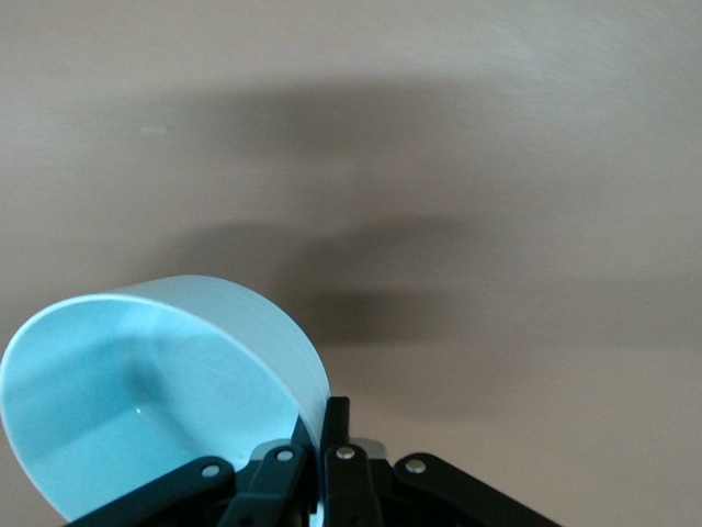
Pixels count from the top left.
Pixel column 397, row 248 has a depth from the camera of 22.0 cm.
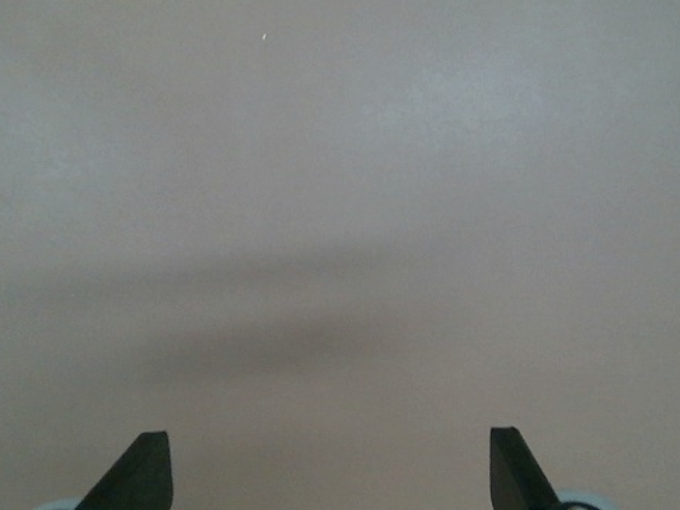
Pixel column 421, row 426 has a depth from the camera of 63.6 cm.
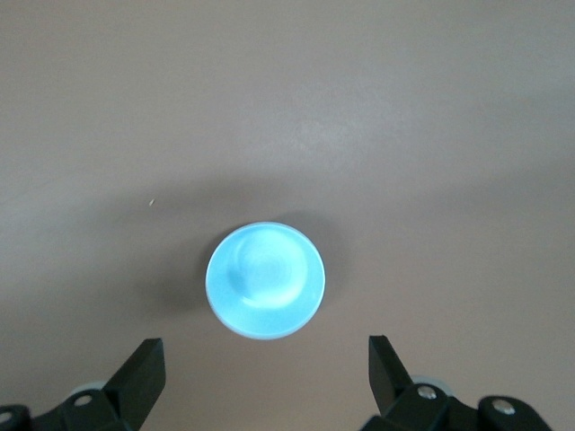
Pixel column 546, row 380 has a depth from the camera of 43.3 cm.
